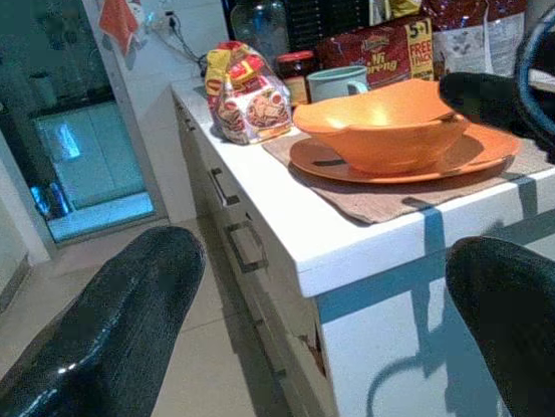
1. Please report the distance between the lens and the point at 309,189. (Unit: cm)
39.9 cm.
2. whats closer to the camera the point at 386,22 or the point at 301,163
The point at 301,163.
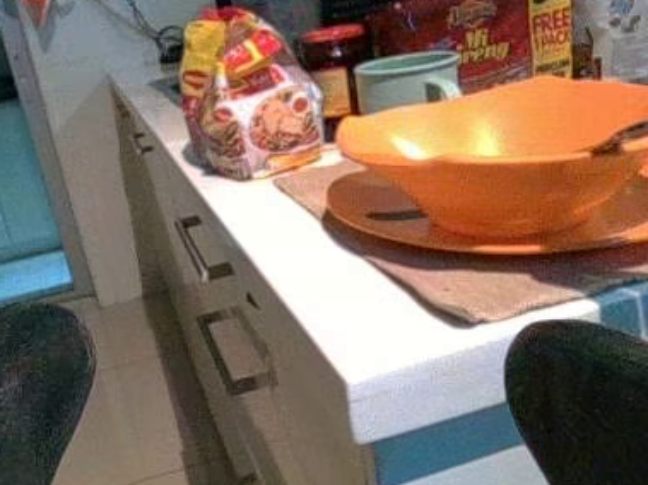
3. Please report the distance between the lens and the point at 484,12. (Unit: cm)
65.3 cm.
4. whats closer to the camera the point at 409,460 or the point at 636,369
The point at 636,369.
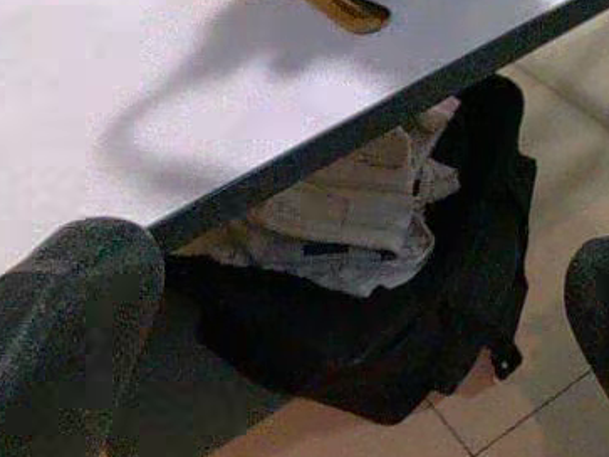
5. Please report the distance between the lens and the black bag at 385,311. (Unit: cm)
81.4 cm.
6. whats closer to the camera the point at 494,47 or the point at 421,168
The point at 494,47.
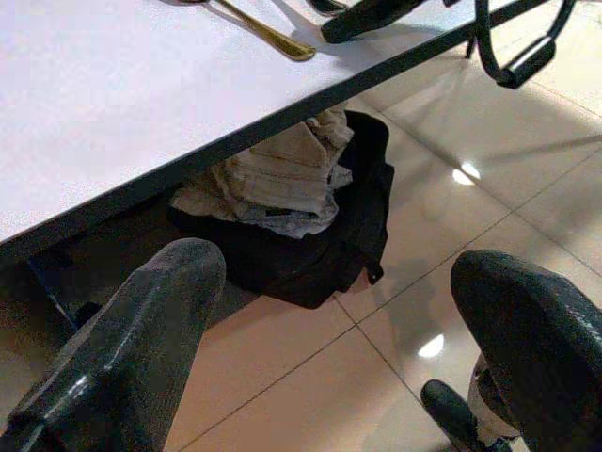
7. Please report the distance between the lens and the point at 288,103. (Unit: cm)
21.7 cm.
8. whats closer to the camera the point at 572,356 or the dark bag at 310,255
The point at 572,356.
